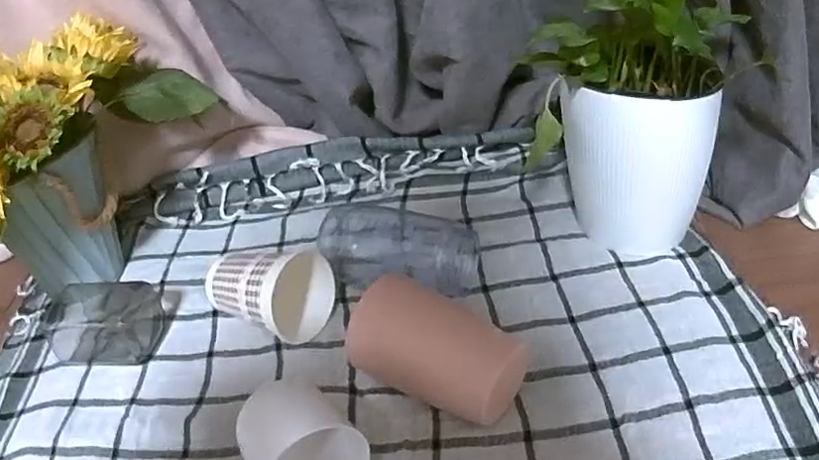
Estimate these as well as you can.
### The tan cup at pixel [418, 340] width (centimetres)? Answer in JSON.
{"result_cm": 6.6}

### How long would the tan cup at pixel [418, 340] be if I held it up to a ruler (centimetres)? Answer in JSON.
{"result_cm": 11.7}

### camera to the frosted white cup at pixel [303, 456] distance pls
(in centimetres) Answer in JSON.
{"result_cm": 33.3}

